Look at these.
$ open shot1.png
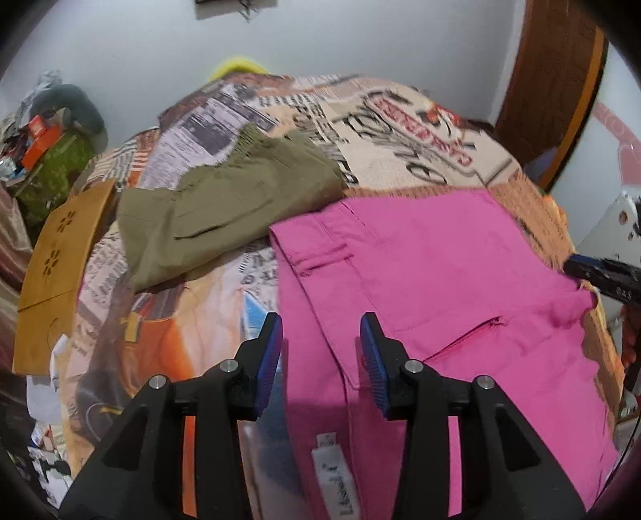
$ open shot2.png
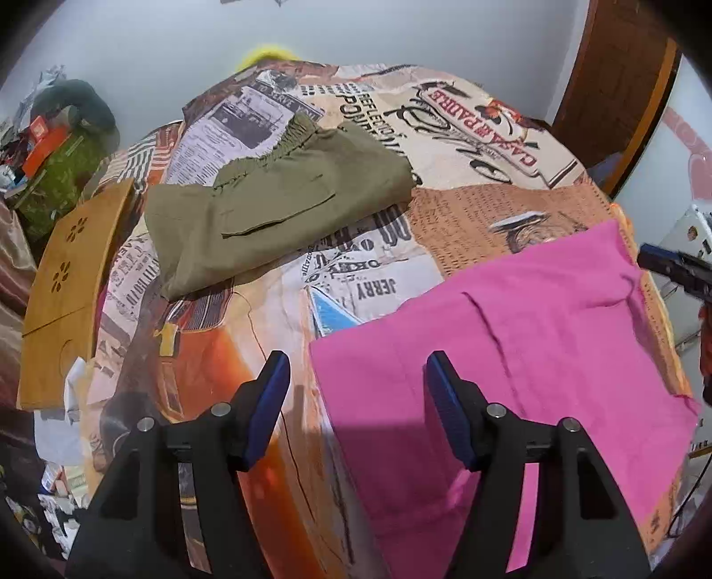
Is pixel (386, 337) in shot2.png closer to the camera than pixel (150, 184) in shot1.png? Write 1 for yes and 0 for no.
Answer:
1
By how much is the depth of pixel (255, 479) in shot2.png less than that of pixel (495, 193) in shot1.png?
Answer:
193mm
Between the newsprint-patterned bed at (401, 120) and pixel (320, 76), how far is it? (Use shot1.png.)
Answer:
approximately 300mm
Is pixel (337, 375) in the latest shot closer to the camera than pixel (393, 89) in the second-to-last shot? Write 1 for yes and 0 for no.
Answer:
1
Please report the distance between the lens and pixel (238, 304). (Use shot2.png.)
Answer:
approximately 238mm
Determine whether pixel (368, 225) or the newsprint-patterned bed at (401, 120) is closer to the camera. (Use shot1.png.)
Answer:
pixel (368, 225)
